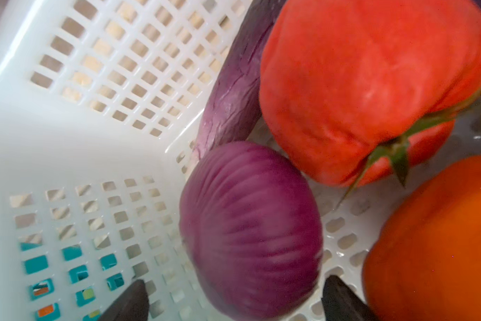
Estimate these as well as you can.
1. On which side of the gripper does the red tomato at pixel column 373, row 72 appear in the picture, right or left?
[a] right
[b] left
a
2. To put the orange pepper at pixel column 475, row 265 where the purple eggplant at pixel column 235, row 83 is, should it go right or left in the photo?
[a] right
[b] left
b
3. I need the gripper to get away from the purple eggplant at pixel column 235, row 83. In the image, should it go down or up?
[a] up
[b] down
b
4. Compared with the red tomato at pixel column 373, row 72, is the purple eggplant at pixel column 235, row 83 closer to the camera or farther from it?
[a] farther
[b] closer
a
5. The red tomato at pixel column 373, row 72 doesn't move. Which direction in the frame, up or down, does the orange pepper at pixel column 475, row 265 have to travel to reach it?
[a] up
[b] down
a
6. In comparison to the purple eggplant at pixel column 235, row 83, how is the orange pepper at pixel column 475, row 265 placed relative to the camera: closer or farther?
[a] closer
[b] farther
a
